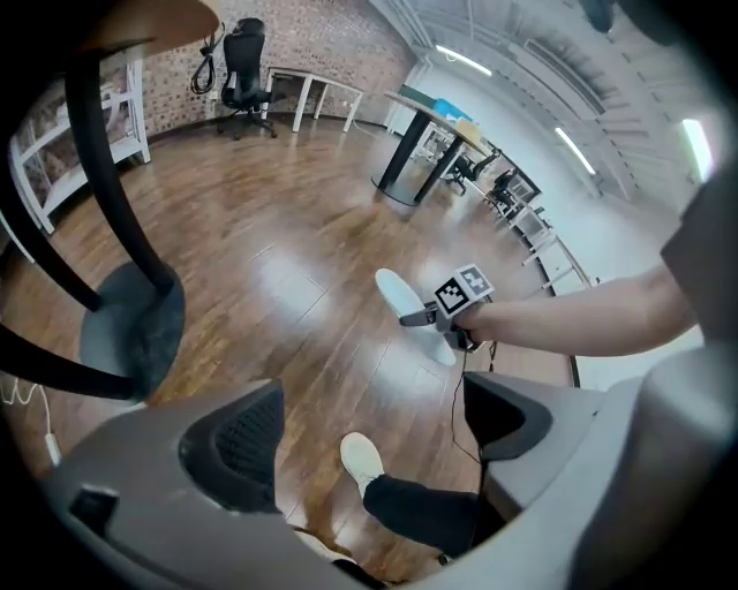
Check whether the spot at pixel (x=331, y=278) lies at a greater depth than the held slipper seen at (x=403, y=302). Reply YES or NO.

YES

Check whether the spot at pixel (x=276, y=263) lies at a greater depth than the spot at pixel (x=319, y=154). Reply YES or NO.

NO

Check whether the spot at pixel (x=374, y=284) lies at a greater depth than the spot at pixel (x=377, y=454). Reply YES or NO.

YES

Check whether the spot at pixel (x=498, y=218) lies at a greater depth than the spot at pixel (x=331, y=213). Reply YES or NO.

YES

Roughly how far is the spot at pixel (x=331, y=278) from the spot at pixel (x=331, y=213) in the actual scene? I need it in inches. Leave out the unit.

19.8

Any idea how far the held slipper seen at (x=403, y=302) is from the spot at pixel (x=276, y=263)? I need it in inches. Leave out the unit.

23.2

